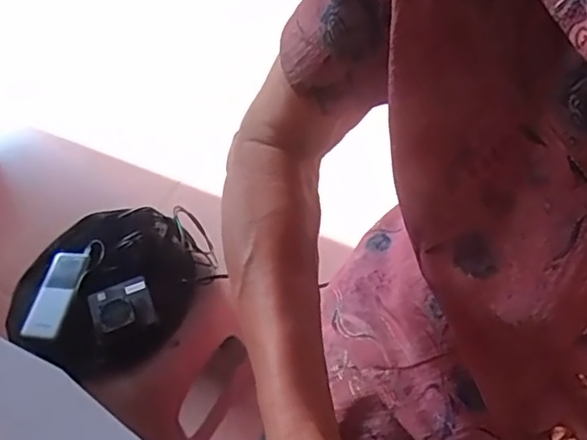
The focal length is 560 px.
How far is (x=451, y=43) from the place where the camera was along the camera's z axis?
239 millimetres

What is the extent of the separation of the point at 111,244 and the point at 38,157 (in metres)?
0.90

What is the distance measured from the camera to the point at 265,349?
27.2cm

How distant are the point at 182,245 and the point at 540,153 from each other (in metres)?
0.65

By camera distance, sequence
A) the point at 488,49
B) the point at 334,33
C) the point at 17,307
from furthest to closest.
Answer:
the point at 17,307, the point at 334,33, the point at 488,49

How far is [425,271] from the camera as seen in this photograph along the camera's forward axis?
1.065 feet

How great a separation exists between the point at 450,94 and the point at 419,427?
259mm

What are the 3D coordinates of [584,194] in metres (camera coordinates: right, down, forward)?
(0.118, -0.010, 0.228)

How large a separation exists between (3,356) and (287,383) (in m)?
0.18

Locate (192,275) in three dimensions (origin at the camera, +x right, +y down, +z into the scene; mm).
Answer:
(-143, 78, 790)

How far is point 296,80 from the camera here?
311 millimetres

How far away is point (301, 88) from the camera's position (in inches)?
12.25

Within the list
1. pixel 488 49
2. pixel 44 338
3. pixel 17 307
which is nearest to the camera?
pixel 488 49

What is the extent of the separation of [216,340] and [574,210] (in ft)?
2.21

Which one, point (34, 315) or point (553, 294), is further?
point (34, 315)

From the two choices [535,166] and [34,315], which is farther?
[34,315]

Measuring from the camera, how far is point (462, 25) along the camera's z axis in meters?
0.23

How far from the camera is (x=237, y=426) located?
96.5 centimetres

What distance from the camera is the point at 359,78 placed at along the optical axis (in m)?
0.30

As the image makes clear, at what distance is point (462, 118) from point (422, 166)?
32mm

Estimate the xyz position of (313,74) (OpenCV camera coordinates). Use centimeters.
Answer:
(1.1, -7.9, 30.1)

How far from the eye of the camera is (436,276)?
1.039 ft

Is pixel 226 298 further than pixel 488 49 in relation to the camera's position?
Yes
